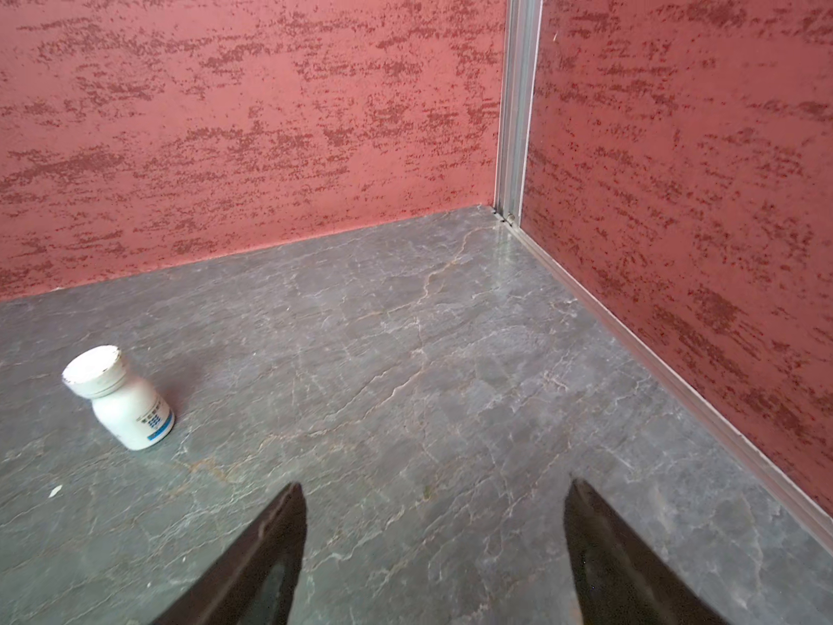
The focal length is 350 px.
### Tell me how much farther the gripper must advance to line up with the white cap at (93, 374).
~122 mm.

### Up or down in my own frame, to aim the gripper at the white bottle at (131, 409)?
Down.

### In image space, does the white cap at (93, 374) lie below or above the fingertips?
Above.

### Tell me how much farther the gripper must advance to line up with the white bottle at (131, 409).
~129 mm.

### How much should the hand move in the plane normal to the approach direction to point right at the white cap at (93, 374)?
Left: 212 mm, down: 51 mm.

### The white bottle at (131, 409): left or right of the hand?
Left.

